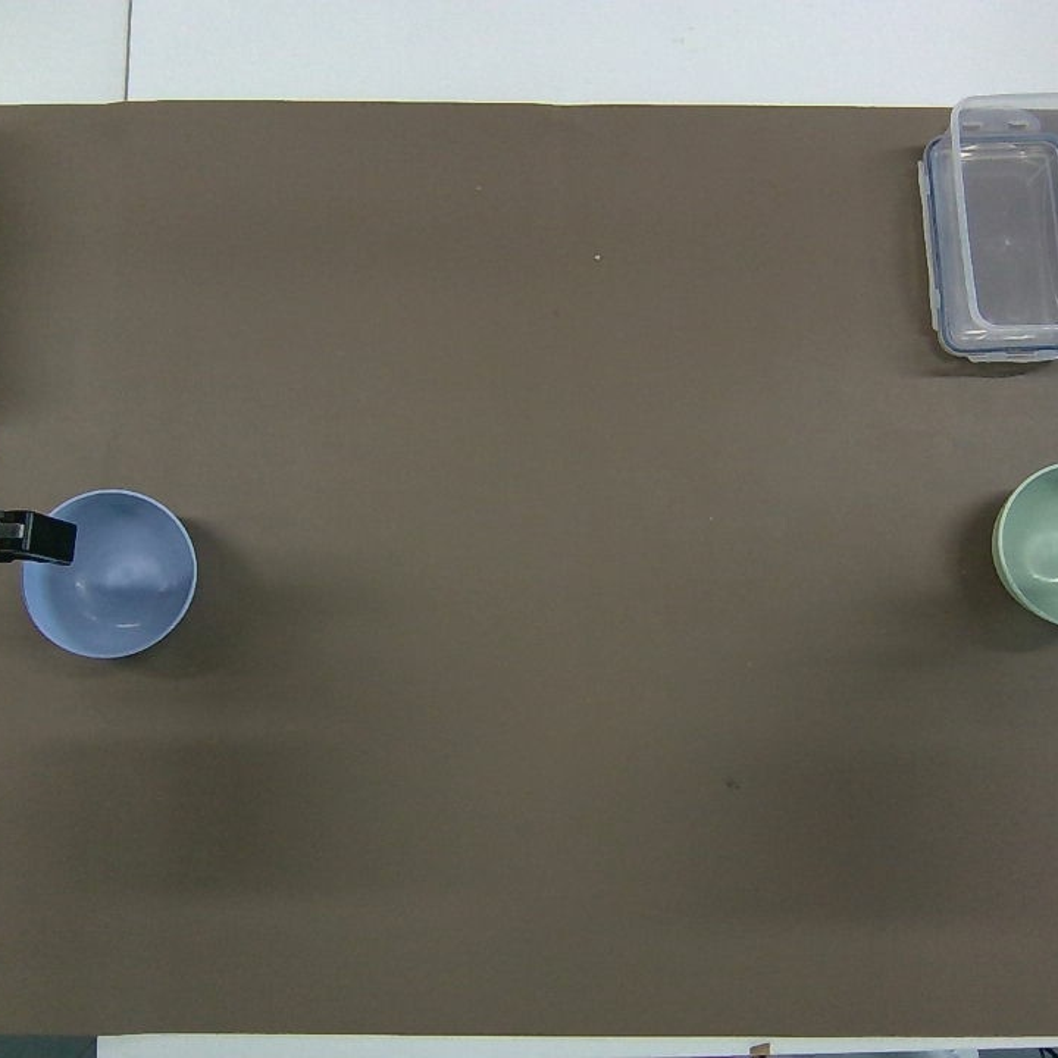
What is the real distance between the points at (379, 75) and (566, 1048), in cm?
84.9
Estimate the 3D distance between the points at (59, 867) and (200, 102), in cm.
66.5
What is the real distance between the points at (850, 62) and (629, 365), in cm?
34.6
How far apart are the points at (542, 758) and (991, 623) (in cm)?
39.4
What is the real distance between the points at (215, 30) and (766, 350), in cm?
57.6
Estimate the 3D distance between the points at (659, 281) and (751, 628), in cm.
31.2
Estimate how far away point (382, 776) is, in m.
0.84
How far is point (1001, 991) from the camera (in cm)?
81.3
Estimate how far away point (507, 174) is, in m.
0.89
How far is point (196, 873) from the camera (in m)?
0.82
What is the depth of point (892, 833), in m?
0.83
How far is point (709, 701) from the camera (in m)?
0.84
